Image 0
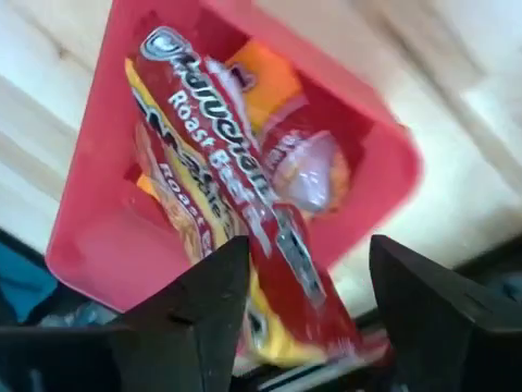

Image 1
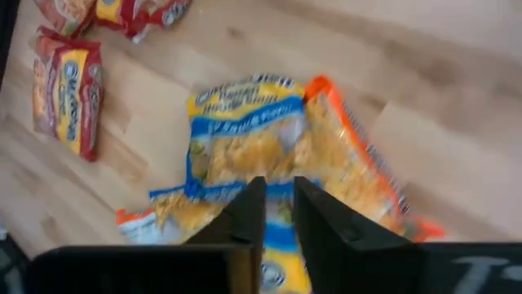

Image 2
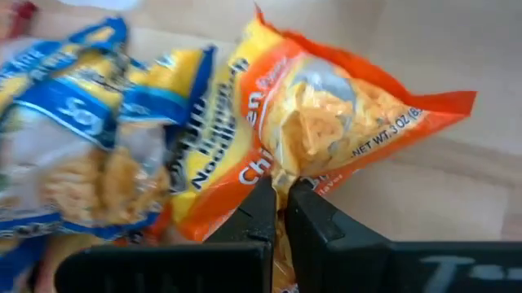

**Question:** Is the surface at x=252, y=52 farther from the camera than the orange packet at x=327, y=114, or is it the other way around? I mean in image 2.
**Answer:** The surface at x=252, y=52

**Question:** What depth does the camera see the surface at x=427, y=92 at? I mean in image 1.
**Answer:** 19.5 centimetres

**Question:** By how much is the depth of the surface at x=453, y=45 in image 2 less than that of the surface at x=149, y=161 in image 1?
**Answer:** 16.7 centimetres

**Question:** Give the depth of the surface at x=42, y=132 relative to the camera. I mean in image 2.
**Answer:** 11.8 centimetres

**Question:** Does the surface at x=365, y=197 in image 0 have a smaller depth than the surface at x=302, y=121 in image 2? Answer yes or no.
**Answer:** No

